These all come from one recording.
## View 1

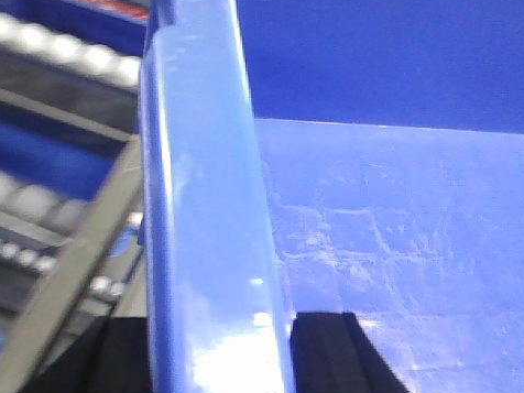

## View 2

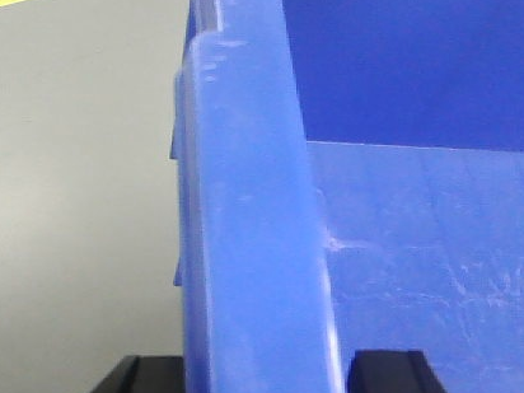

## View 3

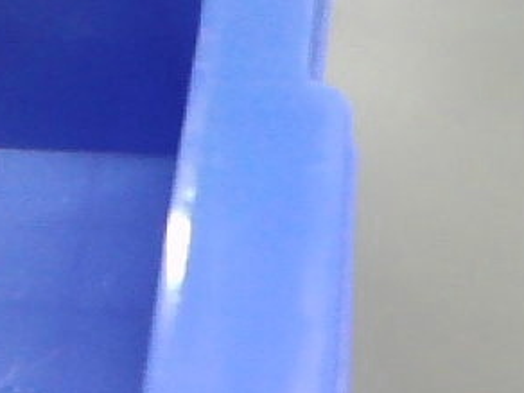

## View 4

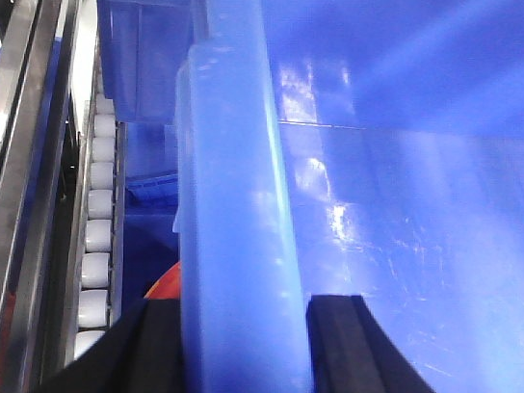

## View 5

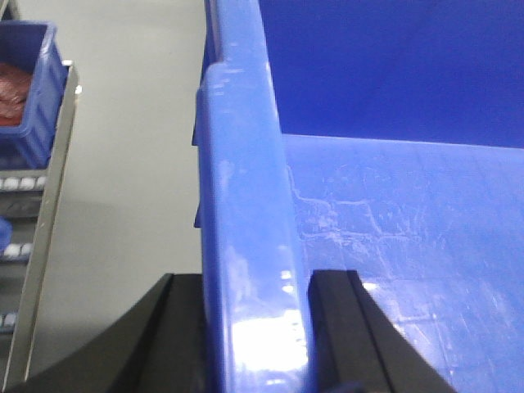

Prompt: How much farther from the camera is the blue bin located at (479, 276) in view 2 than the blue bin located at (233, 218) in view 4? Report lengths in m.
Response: 0.203 meters.

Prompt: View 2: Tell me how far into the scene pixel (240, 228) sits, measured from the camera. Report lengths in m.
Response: 0.098 meters.

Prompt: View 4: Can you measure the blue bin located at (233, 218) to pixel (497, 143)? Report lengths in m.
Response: 0.310 meters.

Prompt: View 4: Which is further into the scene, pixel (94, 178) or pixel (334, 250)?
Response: Pixel (94, 178).

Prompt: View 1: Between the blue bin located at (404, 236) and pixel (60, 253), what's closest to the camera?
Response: The blue bin located at (404, 236).

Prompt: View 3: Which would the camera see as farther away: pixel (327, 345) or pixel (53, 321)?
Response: Pixel (53, 321).

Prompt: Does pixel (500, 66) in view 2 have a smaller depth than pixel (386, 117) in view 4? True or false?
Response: True.

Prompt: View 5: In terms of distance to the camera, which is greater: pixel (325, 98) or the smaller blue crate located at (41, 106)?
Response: The smaller blue crate located at (41, 106).

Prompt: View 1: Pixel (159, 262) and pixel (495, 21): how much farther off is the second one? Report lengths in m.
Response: 0.187 meters.

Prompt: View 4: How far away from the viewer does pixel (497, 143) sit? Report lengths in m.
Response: 0.352 meters.

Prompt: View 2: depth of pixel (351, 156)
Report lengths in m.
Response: 0.336 meters.

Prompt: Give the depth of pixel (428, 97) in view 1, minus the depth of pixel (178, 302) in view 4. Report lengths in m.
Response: 0.225 meters.

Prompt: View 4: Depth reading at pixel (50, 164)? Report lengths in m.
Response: 0.465 meters.

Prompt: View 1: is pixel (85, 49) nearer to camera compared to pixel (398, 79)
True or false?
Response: False.

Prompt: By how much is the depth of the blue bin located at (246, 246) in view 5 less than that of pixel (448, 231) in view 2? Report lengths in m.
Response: 0.224 meters.

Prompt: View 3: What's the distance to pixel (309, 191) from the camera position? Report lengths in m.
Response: 0.113 meters.

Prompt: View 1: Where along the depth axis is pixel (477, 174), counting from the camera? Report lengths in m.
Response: 0.351 meters.

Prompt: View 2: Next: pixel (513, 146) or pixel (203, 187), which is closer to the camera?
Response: Pixel (203, 187).

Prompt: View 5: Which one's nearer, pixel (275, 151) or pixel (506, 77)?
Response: Pixel (275, 151).

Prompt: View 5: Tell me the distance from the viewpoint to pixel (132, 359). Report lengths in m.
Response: 0.073 meters.

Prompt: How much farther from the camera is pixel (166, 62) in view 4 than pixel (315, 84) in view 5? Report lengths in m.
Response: 0.111 meters.

